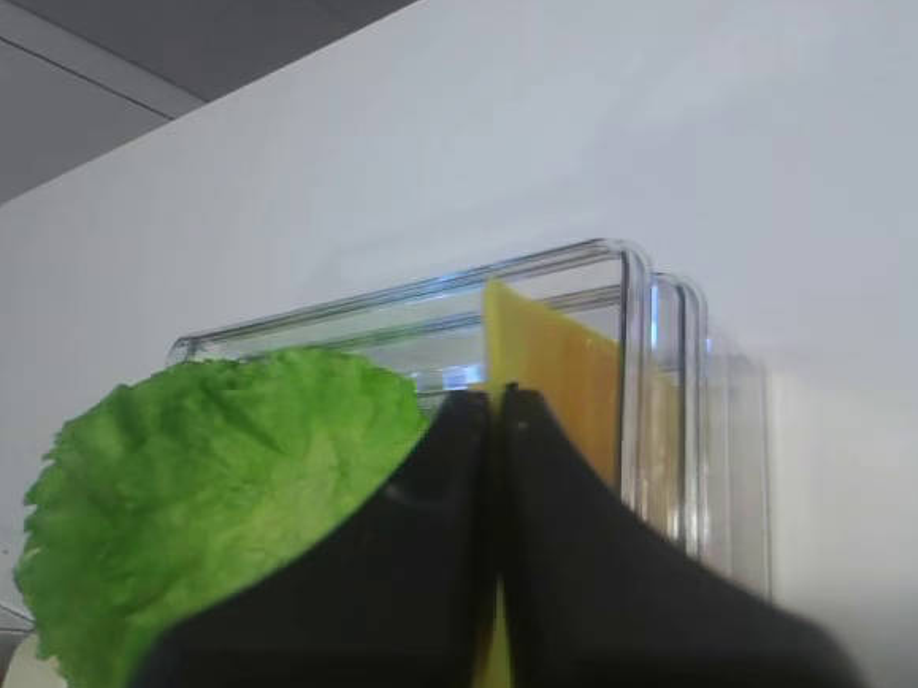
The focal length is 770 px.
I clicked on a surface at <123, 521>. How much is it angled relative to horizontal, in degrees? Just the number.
77
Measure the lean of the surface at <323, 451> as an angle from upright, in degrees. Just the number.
70
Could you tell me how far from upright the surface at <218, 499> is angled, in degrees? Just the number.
39
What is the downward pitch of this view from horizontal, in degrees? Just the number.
43
